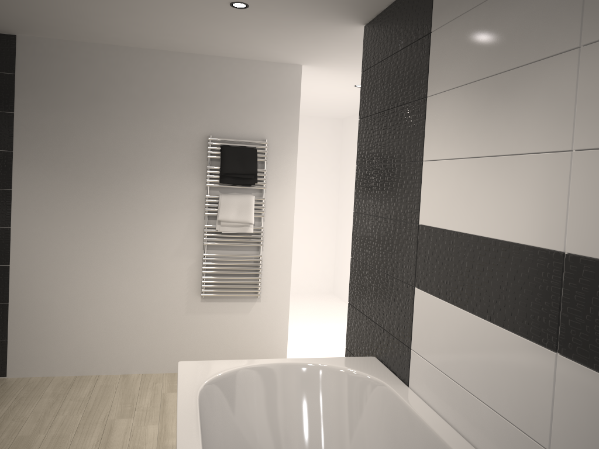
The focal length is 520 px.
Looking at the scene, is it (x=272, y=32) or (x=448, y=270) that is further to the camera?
(x=272, y=32)

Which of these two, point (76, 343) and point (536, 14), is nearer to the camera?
point (536, 14)

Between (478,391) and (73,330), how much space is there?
3.20m

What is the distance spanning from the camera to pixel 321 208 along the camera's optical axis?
745 cm

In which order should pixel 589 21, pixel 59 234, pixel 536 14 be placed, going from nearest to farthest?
pixel 589 21
pixel 536 14
pixel 59 234

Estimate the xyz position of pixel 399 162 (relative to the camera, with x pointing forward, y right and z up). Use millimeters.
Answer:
(2524, 488, 220)

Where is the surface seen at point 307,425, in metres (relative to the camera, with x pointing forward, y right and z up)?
(2.44, 0.04, -1.03)

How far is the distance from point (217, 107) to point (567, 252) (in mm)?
3150

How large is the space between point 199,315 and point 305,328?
1.76 metres

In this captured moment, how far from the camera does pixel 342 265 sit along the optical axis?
282 inches

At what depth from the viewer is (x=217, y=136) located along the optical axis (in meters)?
4.11

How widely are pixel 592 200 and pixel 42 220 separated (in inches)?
145

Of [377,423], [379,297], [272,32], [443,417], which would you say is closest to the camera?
[443,417]

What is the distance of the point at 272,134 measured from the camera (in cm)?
421

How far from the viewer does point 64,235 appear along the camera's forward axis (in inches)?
153

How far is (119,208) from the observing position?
3975 mm

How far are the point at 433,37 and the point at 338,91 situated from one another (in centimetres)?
313

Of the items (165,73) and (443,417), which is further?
(165,73)

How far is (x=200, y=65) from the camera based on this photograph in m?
4.05

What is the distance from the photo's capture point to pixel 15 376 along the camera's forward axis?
12.7ft

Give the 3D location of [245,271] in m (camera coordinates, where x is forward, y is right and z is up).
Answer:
(4.18, -0.44, -0.52)

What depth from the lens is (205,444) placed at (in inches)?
82.9

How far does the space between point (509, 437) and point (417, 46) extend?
65.0 inches
